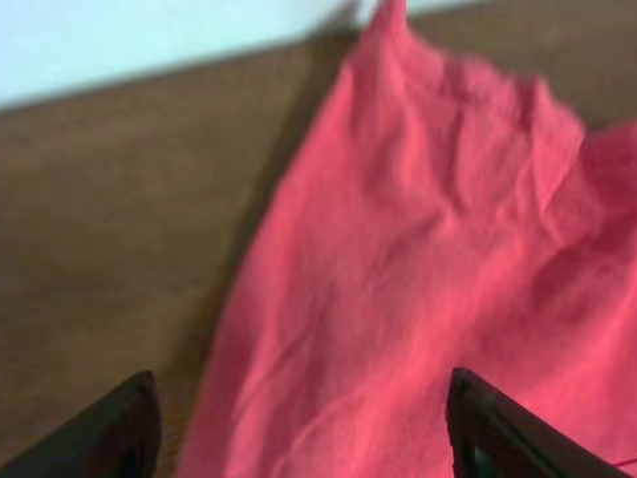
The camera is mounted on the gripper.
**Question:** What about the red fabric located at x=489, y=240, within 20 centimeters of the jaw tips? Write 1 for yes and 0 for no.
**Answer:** 1

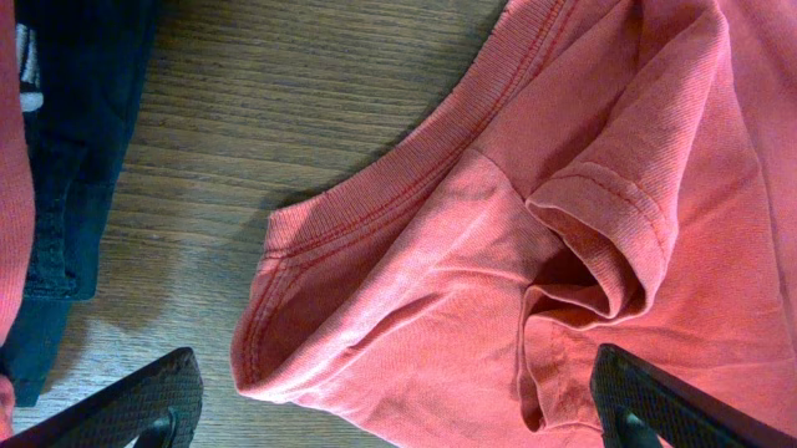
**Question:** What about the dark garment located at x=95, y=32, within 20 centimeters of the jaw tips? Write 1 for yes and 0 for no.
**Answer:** 1

